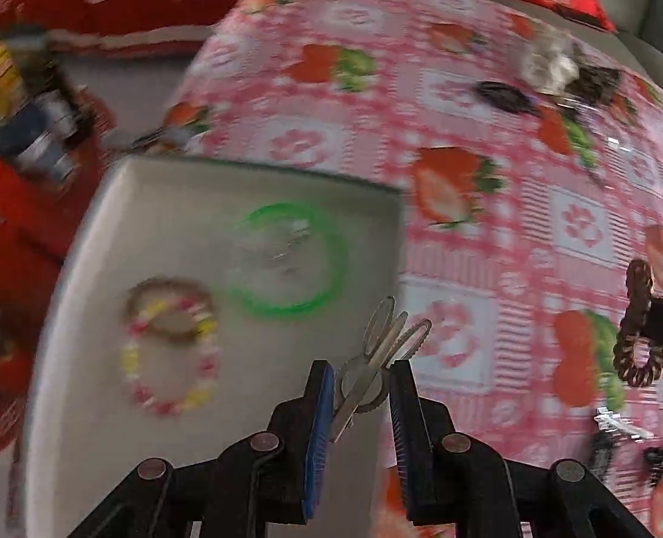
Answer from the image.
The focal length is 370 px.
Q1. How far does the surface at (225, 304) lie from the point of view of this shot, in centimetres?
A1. 22.6 centimetres.

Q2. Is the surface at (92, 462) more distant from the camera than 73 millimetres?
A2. Yes.

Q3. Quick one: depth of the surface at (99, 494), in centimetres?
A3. 17.0 centimetres.

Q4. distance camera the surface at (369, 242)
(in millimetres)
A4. 249 millimetres.

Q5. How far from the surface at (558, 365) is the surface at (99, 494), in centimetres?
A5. 32.9 centimetres.

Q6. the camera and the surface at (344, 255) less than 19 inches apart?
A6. Yes.

